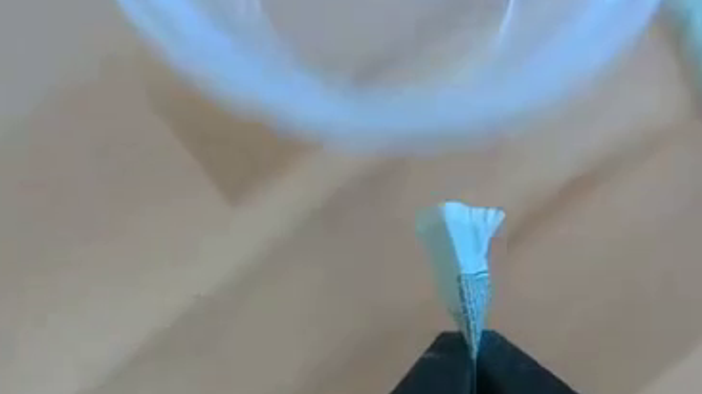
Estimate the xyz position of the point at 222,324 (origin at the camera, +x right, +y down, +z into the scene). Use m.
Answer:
(-0.032, 0.032, 0.155)

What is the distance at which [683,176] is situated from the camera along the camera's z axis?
159 millimetres

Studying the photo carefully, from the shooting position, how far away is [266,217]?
15.8 centimetres

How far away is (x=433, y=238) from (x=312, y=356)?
4.2 cm

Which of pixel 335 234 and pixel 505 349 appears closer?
pixel 505 349

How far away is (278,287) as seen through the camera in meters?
0.156

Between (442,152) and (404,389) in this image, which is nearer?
(404,389)

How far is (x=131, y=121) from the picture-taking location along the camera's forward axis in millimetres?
163

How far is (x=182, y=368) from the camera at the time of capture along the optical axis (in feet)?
0.503

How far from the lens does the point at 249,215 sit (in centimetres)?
15.9

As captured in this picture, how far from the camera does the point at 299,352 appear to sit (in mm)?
153

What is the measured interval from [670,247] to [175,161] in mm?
130

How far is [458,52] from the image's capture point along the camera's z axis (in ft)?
0.537

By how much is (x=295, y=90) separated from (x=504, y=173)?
5.8cm

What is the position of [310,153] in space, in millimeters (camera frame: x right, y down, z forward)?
(-10, -11, 161)

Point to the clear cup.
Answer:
(385, 16)

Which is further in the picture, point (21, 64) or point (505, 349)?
point (21, 64)
